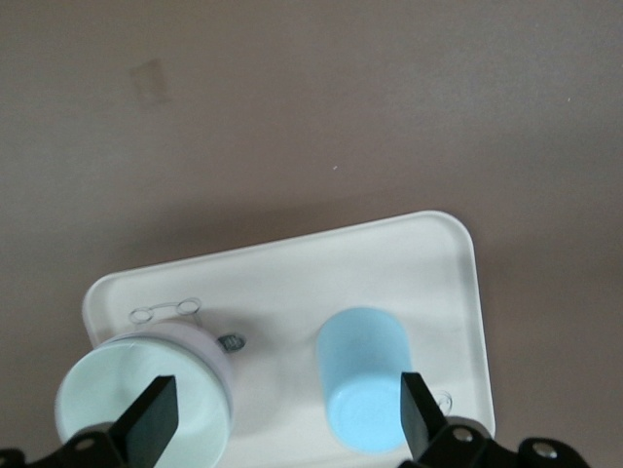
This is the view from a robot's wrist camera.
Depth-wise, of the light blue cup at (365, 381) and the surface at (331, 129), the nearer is the light blue cup at (365, 381).
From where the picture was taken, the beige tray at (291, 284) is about 296 millimeters away.
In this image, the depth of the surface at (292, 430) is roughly 324 millimeters.
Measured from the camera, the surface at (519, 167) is 274 millimeters away.
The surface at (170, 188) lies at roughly 284 millimeters from the camera.
